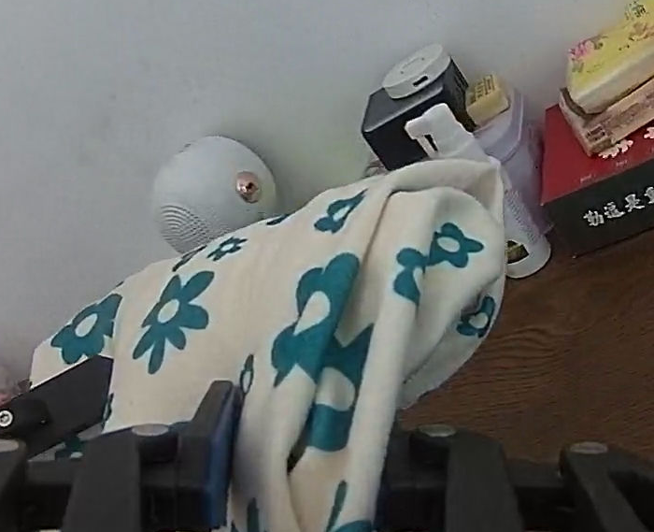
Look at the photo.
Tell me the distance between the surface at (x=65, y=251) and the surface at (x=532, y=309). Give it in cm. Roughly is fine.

It's about 45 centimeters.

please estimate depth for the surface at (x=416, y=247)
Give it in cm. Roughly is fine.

12 centimeters from the camera.

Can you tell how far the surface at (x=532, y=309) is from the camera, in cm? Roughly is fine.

About 32 centimeters from the camera.

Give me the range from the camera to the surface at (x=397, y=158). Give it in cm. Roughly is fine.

The surface at (x=397, y=158) sits about 37 centimeters away.

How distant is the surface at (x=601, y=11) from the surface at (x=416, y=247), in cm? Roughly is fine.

Around 30 centimeters, point to point.

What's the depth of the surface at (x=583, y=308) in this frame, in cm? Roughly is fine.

It's 30 centimeters away.

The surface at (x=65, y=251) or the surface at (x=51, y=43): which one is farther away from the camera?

The more distant is the surface at (x=65, y=251).

